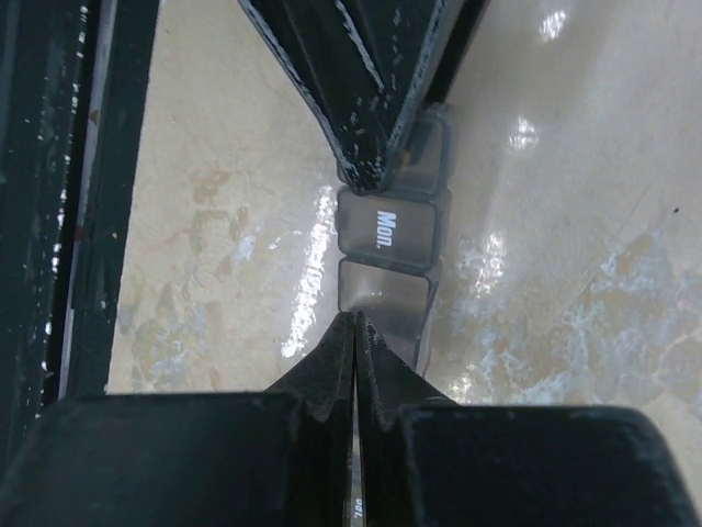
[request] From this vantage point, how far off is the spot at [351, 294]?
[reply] 171 millimetres
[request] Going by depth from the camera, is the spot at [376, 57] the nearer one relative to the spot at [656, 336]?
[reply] yep
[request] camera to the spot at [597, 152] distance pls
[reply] 196 millimetres
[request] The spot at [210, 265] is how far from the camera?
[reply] 238 millimetres
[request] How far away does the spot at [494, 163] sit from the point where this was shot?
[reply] 205 millimetres
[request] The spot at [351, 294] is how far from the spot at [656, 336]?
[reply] 146 millimetres
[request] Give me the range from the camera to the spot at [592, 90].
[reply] 194 millimetres
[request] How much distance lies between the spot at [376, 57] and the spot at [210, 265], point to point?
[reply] 160 millimetres
